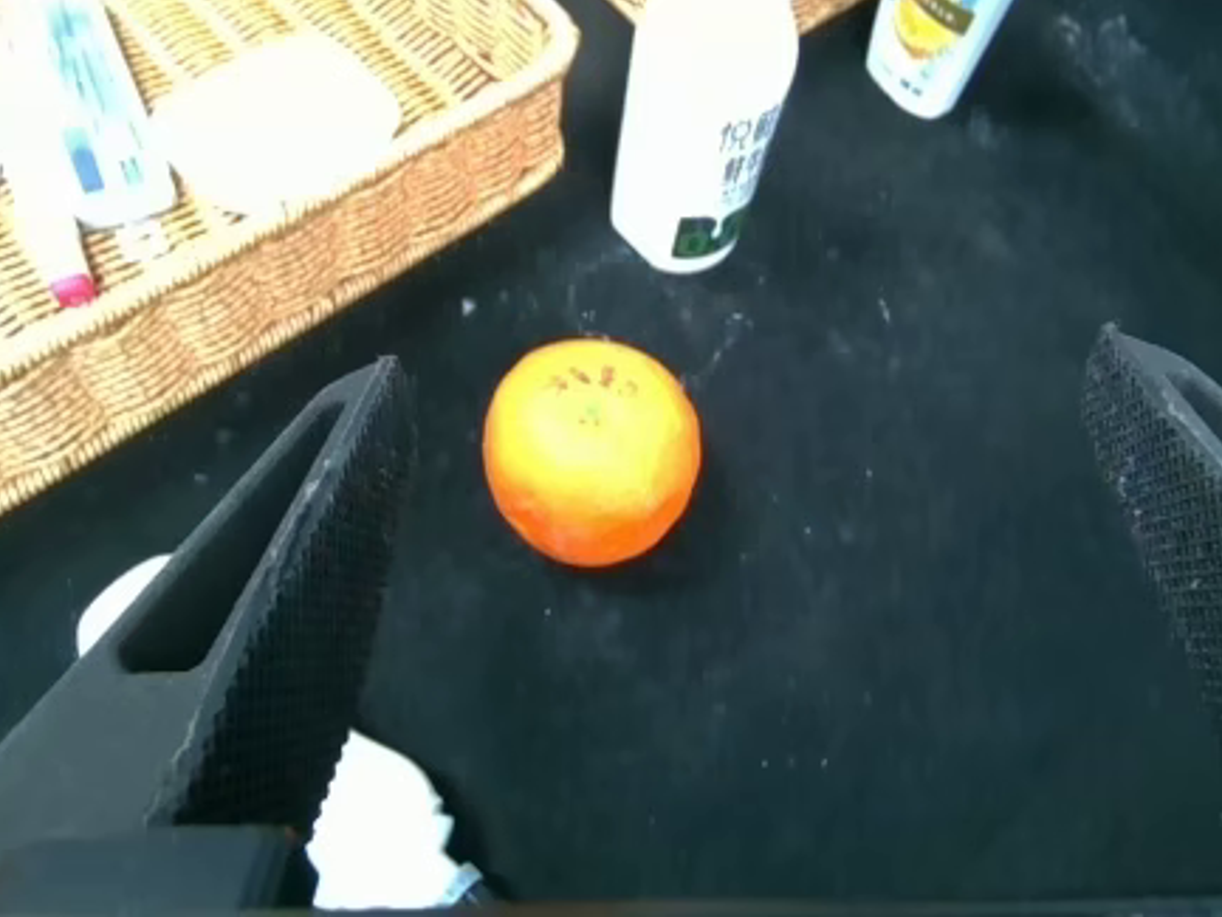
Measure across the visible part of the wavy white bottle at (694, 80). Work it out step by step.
Physical span ≈ 5.7 cm
Edge pixels: (629, 70), (785, 96)
Span in the image = √((785 − 629)² + (96 − 70)²) = 158 px
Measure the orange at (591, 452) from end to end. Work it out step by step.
Physical span ≈ 7.3 cm
Edge pixels: (591, 339), (591, 565)
Span in the image = 565 − 339 = 226 px
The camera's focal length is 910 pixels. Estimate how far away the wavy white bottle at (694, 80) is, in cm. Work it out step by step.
Depth = focal length × physical span ÷ span in the image = 910 × 5.7 ÷ 158 = 32.8 cm
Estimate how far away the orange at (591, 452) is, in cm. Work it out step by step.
Depth = focal length × physical span ÷ span in the image = 910 × 7.3 ÷ 226 = 29.4 cm
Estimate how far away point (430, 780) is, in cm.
28.8
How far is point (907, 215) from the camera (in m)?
0.430
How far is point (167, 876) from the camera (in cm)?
5.8
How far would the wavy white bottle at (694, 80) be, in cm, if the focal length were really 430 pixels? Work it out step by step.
Depth = focal length × physical span ÷ span in the image = 430 × 5.7 ÷ 158 = 15.5 cm
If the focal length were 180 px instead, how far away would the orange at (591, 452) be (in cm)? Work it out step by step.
Depth = focal length × physical span ÷ span in the image = 180 × 7.3 ÷ 226 = 5.8 cm
